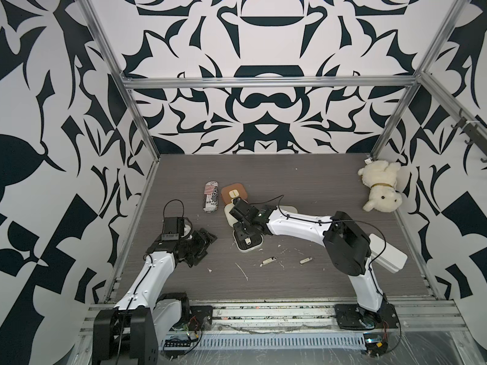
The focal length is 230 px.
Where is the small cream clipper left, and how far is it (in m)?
(267, 261), 0.877 m
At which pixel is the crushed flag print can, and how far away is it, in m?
(211, 193), 1.030 m
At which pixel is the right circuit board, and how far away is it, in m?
(376, 347), 0.714 m
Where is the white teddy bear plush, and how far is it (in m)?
(377, 175), 1.041 m
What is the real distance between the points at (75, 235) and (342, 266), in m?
0.810
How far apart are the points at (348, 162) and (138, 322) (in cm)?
116.9
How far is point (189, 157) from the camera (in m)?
1.264
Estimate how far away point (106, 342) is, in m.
0.398
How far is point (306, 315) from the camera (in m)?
0.770
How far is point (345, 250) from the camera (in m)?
0.510
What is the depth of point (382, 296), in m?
0.660
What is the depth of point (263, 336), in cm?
72.8
